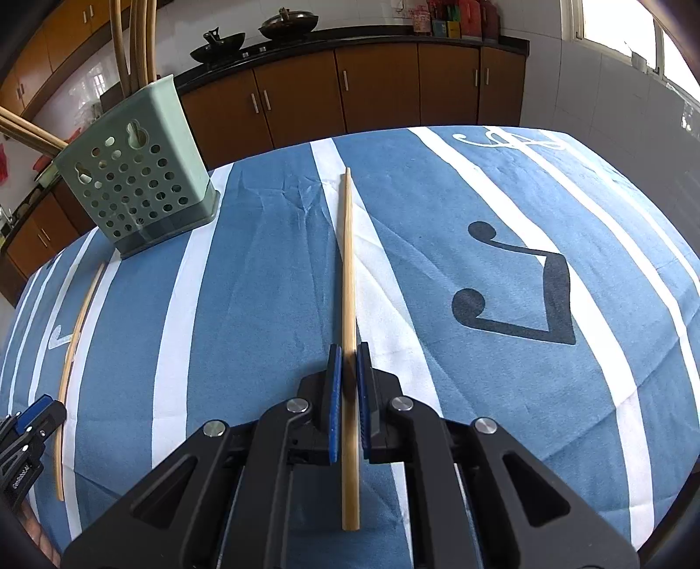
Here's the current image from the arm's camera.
**Which is closer: pixel <406, 173>, the striped blue cloth at <502, 209>?**
The striped blue cloth at <502, 209> sits closer.

**How far from pixel <406, 173> is the striped blue cloth at <502, 209>, in cm?**
Somewhere around 9.9 cm.

**Next: pixel <433, 329> or the green perforated holder at <135, 175>, which is closer to the camera?**
Pixel <433, 329> sits closer.

